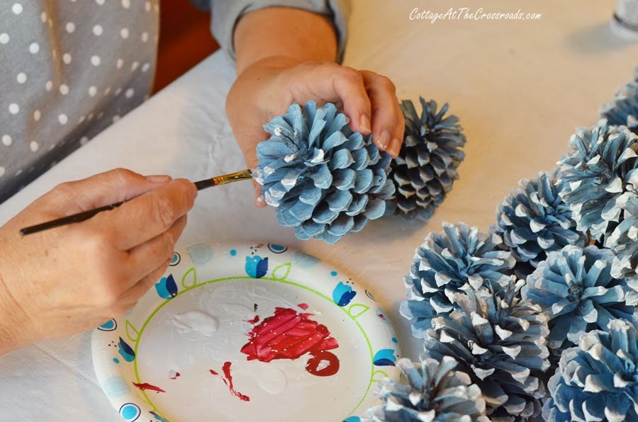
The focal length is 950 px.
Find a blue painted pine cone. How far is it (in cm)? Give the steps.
Location: (322, 173)
Endpoints: (273, 118), (364, 224)
Span in pixels = sqrt((364 - 273)^2 + (224 - 118)^2) = 140 px
Physical span: about 8.7 cm
Distance = focal length * physical span / span in pixels = 950 * 8.7 / 140 = 59.0 cm
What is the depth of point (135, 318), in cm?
60.9
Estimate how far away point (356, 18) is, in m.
0.860
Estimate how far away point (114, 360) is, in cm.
57.8
